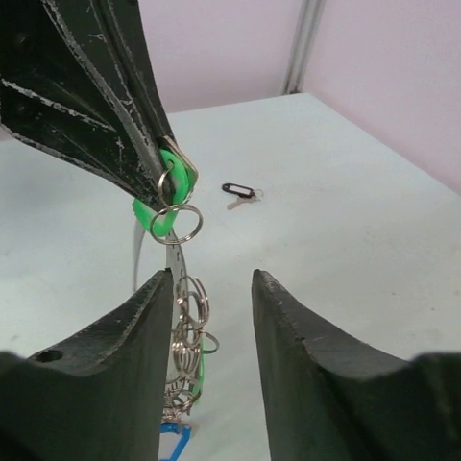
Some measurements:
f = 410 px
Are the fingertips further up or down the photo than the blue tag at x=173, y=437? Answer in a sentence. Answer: The fingertips are further up in the photo.
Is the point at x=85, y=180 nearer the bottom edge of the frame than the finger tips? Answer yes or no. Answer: No.
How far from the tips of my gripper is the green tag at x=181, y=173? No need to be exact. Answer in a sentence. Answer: The straight-line distance between the gripper tips and the green tag at x=181, y=173 is 4cm.
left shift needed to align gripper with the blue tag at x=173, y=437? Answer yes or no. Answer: yes
